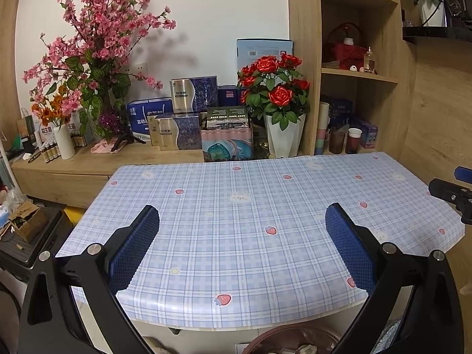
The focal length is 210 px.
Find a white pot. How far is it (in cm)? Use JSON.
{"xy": [284, 143], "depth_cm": 81.2}
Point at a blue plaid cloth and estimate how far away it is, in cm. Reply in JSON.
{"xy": [242, 251], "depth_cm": 40.8}
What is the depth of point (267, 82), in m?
0.673
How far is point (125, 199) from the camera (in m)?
0.558
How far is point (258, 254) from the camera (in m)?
0.397
